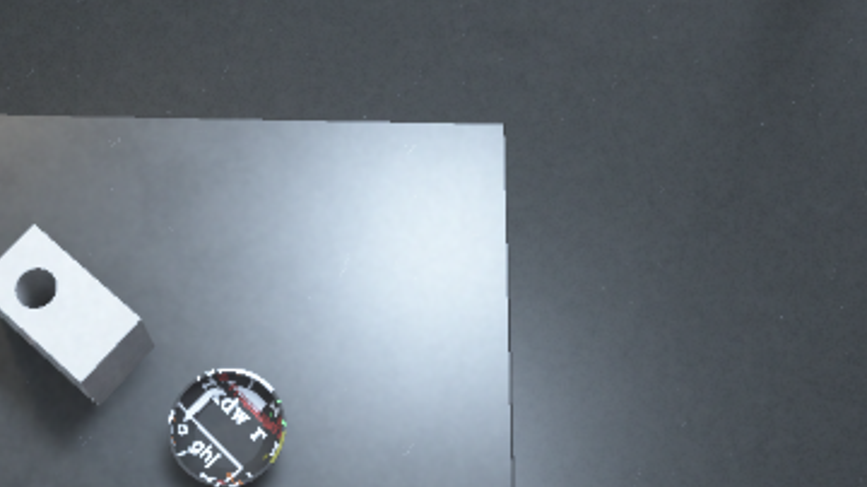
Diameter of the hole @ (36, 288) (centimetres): 3.0 cm
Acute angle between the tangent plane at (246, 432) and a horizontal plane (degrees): 0°
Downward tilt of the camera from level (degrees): 71°
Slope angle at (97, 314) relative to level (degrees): 0°
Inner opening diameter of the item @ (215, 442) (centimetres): 7.9 cm
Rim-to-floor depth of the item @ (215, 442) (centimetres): 2.3 cm
